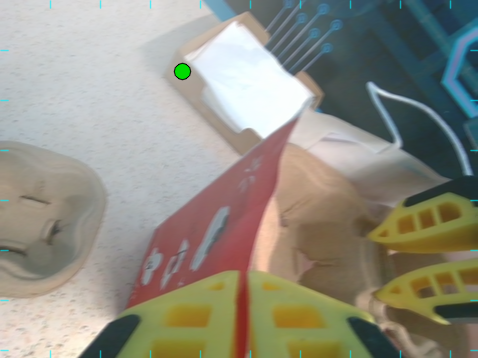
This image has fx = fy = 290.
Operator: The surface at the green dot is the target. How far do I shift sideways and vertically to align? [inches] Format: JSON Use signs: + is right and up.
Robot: {"right_in": -3.4, "up_in": 0.9}
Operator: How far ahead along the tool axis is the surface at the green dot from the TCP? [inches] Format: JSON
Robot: {"answer_in": 14.2}
